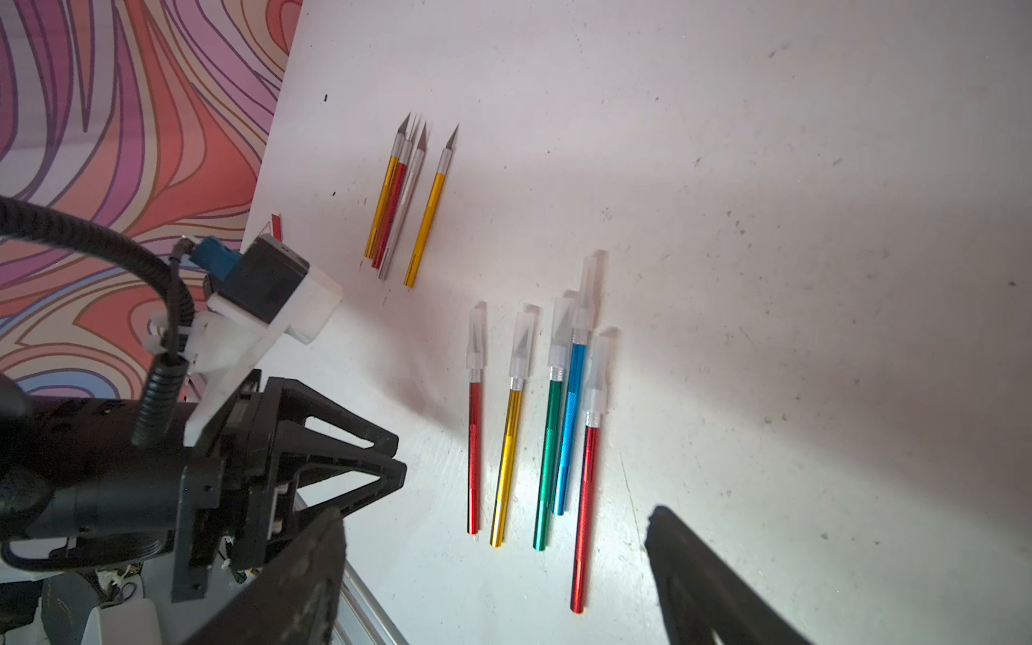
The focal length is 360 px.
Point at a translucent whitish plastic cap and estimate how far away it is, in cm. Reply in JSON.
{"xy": [586, 310], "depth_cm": 21.3}
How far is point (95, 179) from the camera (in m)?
0.477
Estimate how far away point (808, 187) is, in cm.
16.7
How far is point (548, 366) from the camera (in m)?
0.233
